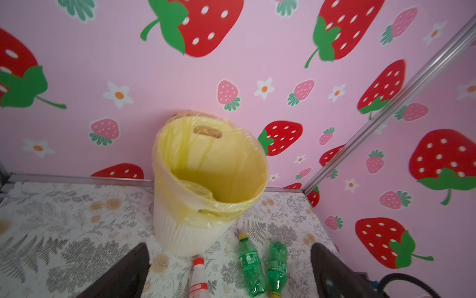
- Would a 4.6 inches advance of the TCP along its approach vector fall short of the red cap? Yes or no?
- Yes.
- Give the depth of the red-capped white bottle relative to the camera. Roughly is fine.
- 16 inches.
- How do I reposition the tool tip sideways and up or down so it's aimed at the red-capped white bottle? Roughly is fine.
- 3 inches to the left, 14 inches down.
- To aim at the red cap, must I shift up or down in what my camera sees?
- Down.
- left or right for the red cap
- Left.
